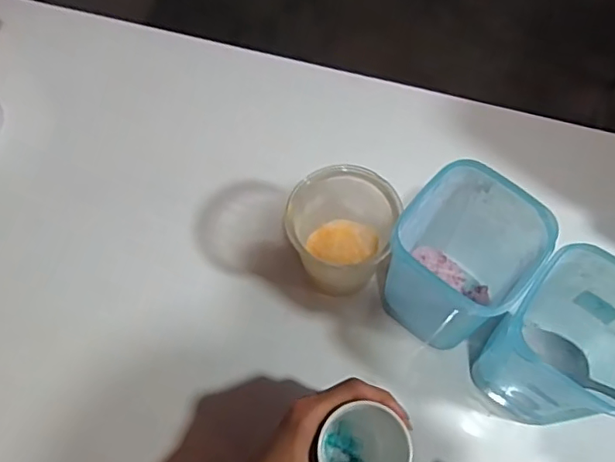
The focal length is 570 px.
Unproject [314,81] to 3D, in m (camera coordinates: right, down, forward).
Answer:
(0.009, -0.156, 0.614)

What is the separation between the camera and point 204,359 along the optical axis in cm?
49.8

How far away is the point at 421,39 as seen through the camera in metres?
1.96

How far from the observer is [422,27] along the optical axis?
195.4cm

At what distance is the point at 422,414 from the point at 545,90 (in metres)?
1.67

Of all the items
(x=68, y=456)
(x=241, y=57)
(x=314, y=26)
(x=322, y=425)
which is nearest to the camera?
(x=322, y=425)

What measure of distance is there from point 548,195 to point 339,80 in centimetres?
24.1

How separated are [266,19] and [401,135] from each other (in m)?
1.43

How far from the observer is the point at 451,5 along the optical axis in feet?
6.33

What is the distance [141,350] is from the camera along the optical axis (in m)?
0.51

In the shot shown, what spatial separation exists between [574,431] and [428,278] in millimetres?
200

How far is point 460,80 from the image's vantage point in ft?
6.42

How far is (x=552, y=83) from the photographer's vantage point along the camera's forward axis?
1862 mm

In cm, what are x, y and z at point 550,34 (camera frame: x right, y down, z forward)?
(79.8, -64.1, 186.9)

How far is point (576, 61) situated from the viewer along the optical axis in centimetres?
183.3

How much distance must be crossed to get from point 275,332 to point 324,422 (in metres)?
0.13

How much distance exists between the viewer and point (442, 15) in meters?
1.94

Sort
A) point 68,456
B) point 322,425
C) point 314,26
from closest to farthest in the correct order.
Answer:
1. point 322,425
2. point 68,456
3. point 314,26

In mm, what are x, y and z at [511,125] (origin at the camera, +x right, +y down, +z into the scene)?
(202, -103, 559)

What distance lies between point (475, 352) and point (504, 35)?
1.70m

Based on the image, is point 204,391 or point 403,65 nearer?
point 204,391

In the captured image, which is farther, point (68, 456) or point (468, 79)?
point (468, 79)
